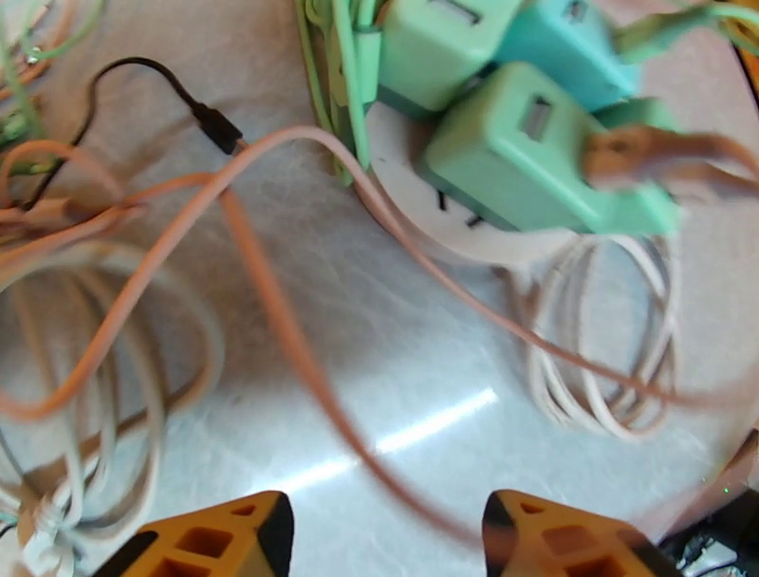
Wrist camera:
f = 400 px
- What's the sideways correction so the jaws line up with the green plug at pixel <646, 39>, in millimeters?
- 67 mm right
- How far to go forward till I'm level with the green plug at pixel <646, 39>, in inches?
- About 1.2 in
